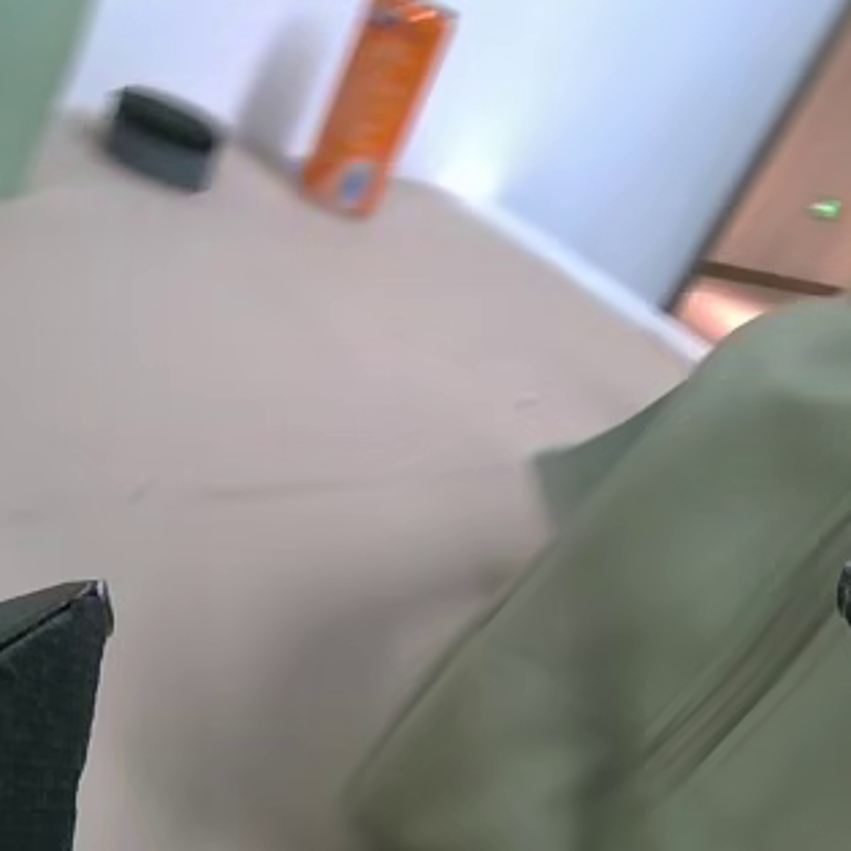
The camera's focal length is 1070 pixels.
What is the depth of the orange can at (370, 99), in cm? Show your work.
Physical span ~ 5.1 cm
Edge pixels: (341, 87), (413, 117)
Span in pixels = sqrt((413 - 341)**2 + (117 - 87)**2) = 78 px
Depth = focal length * physical span / span in pixels = 1070 * 5.1 / 78 = 70.0 cm
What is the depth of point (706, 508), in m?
0.207
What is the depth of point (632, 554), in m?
0.211
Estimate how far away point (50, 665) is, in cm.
8.9
